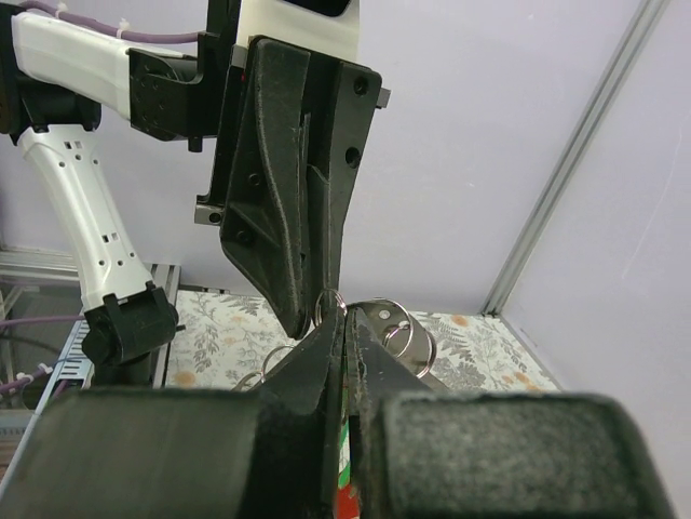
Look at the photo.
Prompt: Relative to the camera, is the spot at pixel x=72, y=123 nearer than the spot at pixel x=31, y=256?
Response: Yes

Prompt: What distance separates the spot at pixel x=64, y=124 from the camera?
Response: 43.1cm

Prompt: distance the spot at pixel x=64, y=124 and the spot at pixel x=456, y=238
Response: 72.5cm

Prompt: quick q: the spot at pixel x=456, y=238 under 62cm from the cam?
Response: No

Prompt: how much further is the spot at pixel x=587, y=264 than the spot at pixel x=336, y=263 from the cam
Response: 64.1cm

